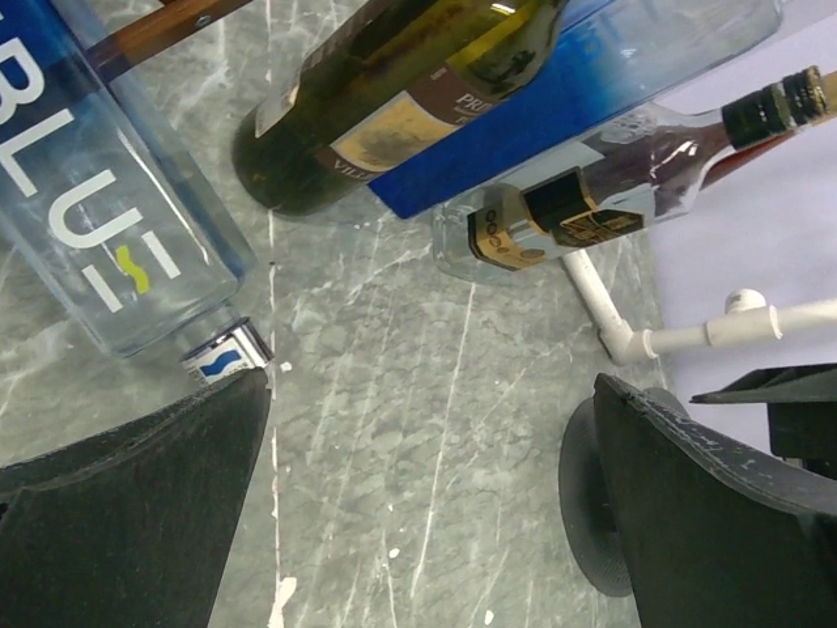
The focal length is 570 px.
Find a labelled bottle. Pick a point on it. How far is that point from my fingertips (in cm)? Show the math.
Where the fingertips would meet: pixel (429, 384), depth ≈ 14.9 cm
Labelled bottle: pixel (59, 143), depth ≈ 19.3 cm
Forward = object depth − fingertip depth = 19.3 − 14.9 = 4.4 cm
Right of the fingertips ≈ -13.0 cm
Down from the fingertips ≈ -7.8 cm
Distance = √(forward² + right² + down²) = √(4.4² + (-13.0)² + (-7.8)²) = 15.8 cm
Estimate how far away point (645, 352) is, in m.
0.615
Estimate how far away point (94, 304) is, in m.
0.203
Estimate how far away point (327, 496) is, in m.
0.344
